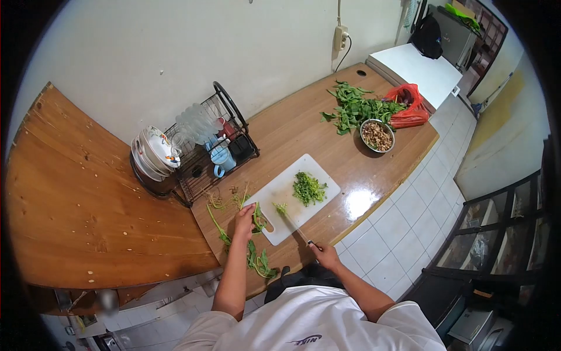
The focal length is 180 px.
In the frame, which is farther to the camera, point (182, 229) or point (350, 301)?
point (182, 229)

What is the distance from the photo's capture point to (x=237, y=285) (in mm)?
438

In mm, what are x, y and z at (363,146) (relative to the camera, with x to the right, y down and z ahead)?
(393, -155, 774)

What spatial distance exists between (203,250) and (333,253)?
0.503 meters

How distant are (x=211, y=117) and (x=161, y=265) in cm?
55.5

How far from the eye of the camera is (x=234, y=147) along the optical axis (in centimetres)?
71.3

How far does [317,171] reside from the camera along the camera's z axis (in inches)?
30.28

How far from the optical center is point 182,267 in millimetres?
446

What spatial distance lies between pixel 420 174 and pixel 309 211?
1.439 meters

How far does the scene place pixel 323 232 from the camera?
2.278 feet

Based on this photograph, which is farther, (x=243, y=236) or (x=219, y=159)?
(x=219, y=159)

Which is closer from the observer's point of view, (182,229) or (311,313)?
(311,313)

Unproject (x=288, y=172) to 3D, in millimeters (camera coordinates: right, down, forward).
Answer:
(34, -31, 784)

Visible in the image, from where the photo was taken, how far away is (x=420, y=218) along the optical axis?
1.255m

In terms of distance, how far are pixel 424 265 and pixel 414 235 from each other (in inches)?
13.17

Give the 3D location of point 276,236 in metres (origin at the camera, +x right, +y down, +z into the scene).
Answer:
(-0.017, 0.229, 0.711)

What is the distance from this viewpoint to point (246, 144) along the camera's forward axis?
0.723 m

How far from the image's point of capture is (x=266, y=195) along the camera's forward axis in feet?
2.504

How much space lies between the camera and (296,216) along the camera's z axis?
0.723 meters

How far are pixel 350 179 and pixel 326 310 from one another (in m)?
0.558

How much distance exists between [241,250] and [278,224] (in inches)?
9.15

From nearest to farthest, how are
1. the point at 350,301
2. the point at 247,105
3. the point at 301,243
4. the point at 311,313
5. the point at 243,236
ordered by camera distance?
1. the point at 311,313
2. the point at 350,301
3. the point at 243,236
4. the point at 301,243
5. the point at 247,105

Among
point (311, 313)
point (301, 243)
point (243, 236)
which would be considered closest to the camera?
point (311, 313)
